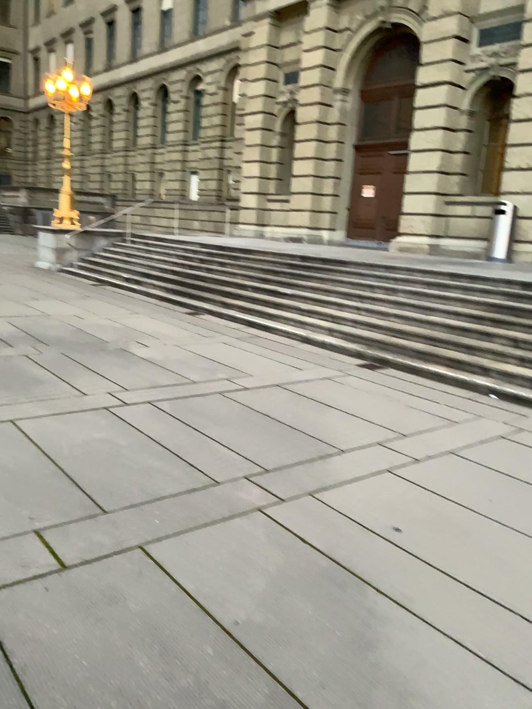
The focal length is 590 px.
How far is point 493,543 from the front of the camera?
325cm

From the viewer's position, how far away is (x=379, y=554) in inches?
119

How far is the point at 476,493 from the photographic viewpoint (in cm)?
389

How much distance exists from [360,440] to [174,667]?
9.36 ft

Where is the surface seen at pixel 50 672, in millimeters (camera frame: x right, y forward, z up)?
(-741, 2027, -1125)

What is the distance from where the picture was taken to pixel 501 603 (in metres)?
2.69

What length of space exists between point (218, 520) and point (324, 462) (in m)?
1.19

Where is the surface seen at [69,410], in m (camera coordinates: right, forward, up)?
(-1.58, 4.75, -0.51)

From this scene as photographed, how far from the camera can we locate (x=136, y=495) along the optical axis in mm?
3418

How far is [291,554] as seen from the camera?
9.65ft

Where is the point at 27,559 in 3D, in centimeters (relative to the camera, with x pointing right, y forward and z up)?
(-109, 270, -98)

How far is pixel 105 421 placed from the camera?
182 inches

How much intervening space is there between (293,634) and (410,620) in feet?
1.72

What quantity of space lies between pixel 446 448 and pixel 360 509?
1486mm

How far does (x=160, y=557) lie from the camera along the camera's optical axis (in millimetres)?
2811

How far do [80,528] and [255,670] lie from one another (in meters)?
1.28

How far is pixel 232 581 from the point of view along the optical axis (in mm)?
2664
